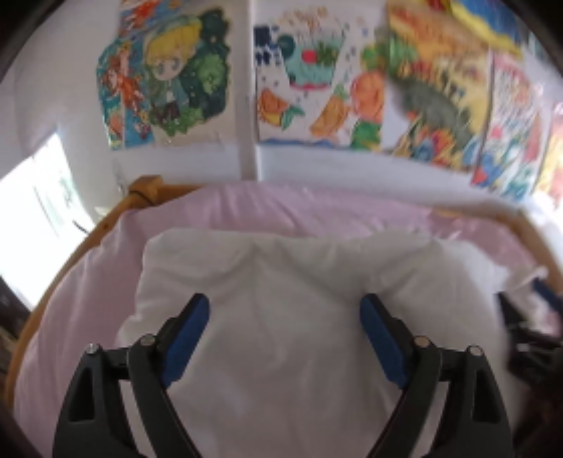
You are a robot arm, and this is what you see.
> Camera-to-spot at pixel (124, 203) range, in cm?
47.3
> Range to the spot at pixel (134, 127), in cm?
43.9
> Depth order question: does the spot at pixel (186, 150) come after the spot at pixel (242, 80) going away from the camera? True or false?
true
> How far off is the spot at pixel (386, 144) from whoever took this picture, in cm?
41.8
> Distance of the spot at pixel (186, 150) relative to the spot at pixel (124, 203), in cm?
23.5
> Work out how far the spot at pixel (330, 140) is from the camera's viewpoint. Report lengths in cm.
43.3
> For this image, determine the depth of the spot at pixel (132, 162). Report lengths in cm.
48.7
